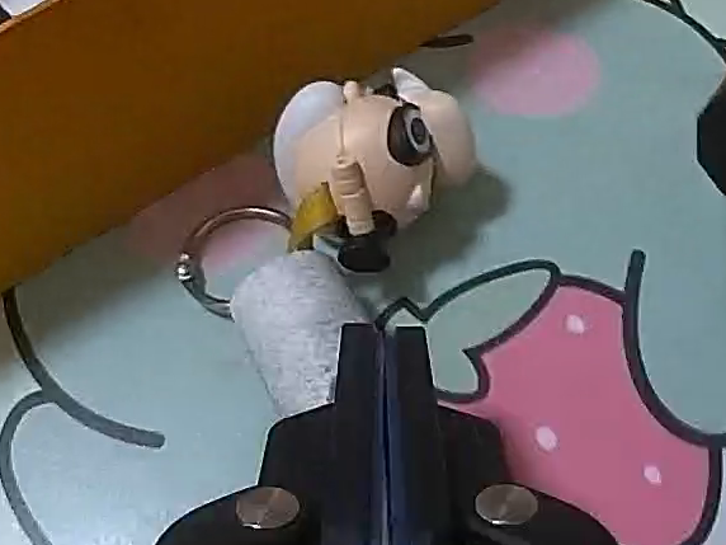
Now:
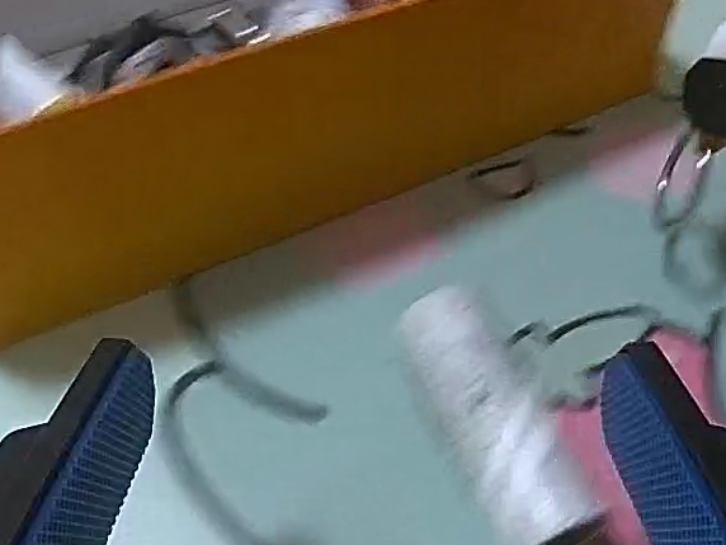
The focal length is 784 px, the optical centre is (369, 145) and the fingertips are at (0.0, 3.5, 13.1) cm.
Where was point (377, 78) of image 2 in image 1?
[189, 17]
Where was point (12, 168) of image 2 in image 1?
out of view
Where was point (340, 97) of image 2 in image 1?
[146, 49]
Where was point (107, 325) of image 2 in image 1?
out of view
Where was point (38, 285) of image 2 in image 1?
out of view
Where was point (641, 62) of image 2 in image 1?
out of view
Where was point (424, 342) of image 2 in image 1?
[262, 334]
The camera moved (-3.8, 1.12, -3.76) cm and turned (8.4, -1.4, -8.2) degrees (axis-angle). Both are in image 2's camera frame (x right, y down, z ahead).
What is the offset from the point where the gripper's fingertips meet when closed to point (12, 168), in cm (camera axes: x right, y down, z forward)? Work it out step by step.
Match in image 1: out of view, so can't triangulate
Estimated depth ≈ 15.6 cm
Right of the camera ≈ -7.7 cm
Down from the camera ≈ 0.5 cm
From the fingertips = (right, down, depth) - fingertips = (-7.7, 0.5, 15.6) - (0.0, 3.5, 13.1) = (-7.7, -3.0, 2.5) cm
Between the fingers? no
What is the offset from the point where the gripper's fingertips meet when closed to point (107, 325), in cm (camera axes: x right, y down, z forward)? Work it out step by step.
Match in image 1: out of view, so can't triangulate
Estimated depth ≈ 19.4 cm
Right of the camera ≈ -6.9 cm
Down from the camera ≈ 4.7 cm
From the fingertips = (right, down, depth) - fingertips = (-6.9, 4.7, 19.4) - (0.0, 3.5, 13.1) = (-6.9, 1.2, 6.3) cm
Between the fingers? no
